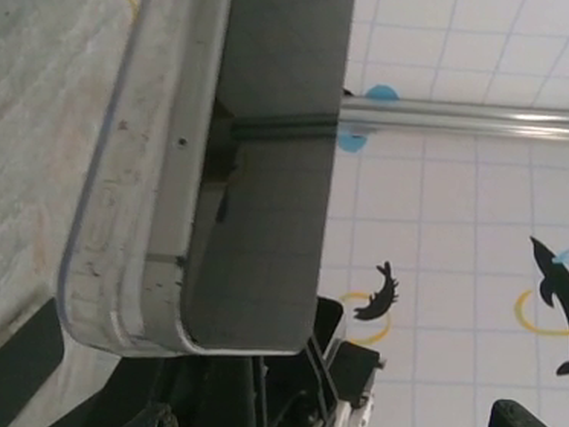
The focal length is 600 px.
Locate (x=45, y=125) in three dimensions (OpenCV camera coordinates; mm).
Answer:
(-206, -75, 531)

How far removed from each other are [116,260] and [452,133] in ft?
2.563

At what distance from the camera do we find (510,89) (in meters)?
0.777

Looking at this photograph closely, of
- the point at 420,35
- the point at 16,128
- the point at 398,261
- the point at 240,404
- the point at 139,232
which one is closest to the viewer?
the point at 139,232

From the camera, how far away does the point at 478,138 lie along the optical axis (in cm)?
82.8

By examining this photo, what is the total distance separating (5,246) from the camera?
484 millimetres

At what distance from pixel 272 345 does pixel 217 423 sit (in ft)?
0.074

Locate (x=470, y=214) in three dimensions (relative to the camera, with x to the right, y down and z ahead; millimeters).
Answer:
(250, 1, 789)

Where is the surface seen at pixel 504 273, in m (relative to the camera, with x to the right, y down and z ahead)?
(0.285, 0.078, 0.756)

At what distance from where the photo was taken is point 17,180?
1.625 feet

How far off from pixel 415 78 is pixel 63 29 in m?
0.436

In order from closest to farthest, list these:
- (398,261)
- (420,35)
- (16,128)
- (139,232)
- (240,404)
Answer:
(139,232)
(240,404)
(16,128)
(420,35)
(398,261)

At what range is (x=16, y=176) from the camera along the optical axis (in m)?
0.492

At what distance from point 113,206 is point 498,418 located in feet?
0.236

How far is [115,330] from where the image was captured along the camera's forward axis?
10.4 cm

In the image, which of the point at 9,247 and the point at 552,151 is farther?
the point at 552,151

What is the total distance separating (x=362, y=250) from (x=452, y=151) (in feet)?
0.637

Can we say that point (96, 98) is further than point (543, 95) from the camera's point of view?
No

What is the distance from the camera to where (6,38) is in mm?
467

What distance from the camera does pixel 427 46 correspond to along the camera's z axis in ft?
2.359

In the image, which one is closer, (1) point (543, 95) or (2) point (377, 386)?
(2) point (377, 386)

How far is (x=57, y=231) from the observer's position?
0.568 m

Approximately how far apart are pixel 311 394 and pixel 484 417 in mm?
597
